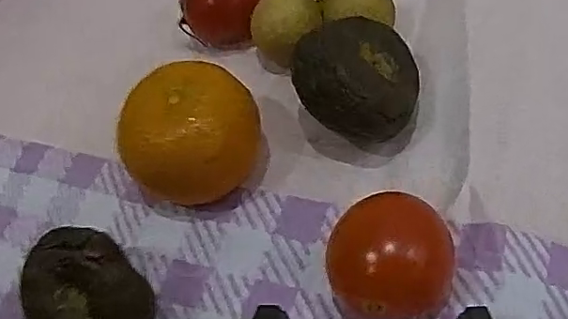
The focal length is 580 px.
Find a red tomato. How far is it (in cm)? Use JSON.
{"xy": [391, 259], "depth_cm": 12.7}
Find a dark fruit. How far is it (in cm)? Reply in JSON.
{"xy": [89, 310], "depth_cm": 12.6}
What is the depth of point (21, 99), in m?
0.193
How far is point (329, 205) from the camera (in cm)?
16.2
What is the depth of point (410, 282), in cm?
12.8
